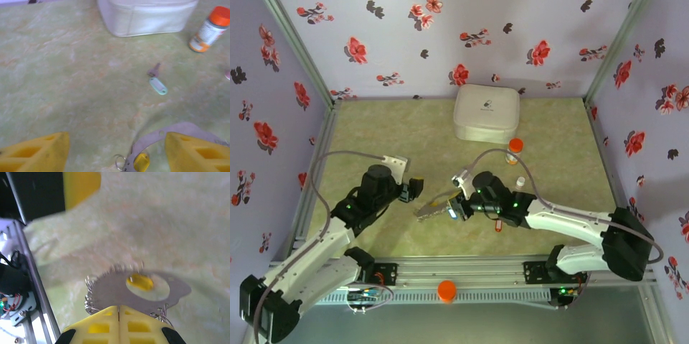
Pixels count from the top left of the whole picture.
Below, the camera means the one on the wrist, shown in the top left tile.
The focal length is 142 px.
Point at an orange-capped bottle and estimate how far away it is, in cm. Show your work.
Pixel: (210, 28)
Endpoints: (203, 23), (220, 36)
Size in pixels = √((220 - 203)² + (36 - 23)²) = 21 px
Actual size ≈ 5.2 cm
Depth = focal length · actual size / size in pixels = 142 · 5.2 / 21 = 35.2 cm
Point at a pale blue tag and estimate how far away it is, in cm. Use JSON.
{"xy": [158, 86], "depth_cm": 32.5}
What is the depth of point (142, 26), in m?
0.386
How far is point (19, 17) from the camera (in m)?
0.401
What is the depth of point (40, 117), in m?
0.264
